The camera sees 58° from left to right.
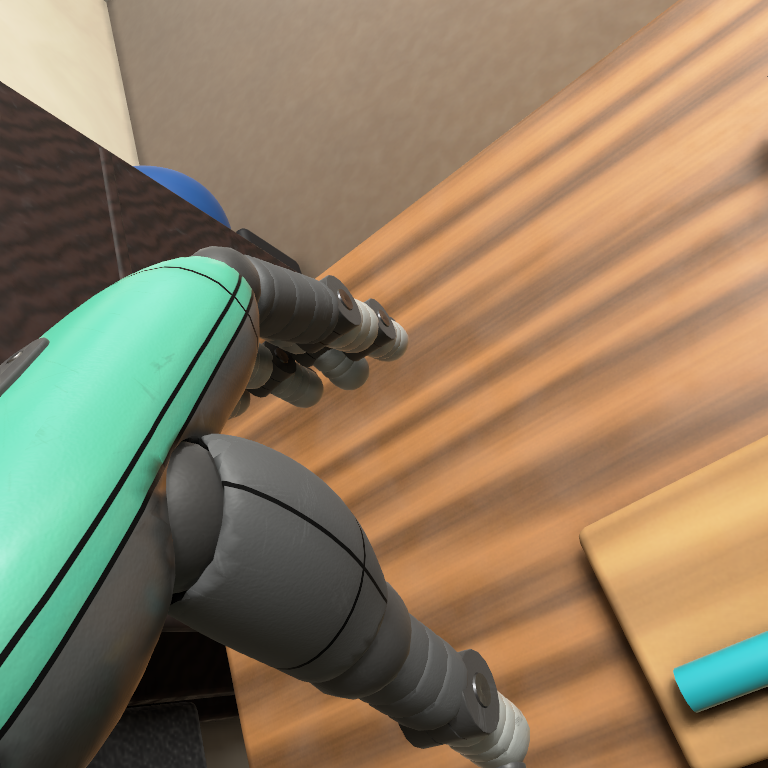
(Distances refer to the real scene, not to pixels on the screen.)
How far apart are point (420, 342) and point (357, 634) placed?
1.462 ft

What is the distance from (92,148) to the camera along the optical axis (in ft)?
4.030

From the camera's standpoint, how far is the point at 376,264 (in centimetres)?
60.2

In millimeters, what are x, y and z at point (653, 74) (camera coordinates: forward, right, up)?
(505, 198, 228)

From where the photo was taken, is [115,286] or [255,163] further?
[255,163]

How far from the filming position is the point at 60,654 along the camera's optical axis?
7.2cm

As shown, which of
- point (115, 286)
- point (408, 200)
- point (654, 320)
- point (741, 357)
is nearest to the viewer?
point (115, 286)

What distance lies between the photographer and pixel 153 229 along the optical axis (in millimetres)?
1249

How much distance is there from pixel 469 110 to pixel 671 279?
1.336 m

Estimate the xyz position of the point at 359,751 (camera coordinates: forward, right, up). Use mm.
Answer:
(480, -17, -257)

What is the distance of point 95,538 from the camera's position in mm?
79

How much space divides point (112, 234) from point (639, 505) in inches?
39.29

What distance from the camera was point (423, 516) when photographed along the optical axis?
50.5 centimetres

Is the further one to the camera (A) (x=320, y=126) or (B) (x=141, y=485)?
(A) (x=320, y=126)

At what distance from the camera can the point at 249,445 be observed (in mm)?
105

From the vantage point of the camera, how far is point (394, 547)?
20.11 inches

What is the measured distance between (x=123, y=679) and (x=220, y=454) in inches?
1.27

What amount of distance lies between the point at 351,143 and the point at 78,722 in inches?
75.00

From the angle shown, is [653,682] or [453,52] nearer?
[653,682]

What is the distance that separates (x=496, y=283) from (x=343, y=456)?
0.606 ft

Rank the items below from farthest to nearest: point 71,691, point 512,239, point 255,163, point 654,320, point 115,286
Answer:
point 255,163 > point 512,239 > point 654,320 > point 115,286 > point 71,691

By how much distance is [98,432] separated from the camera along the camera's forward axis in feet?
0.290

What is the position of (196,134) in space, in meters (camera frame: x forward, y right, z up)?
(2.283, -0.623, 0.830)
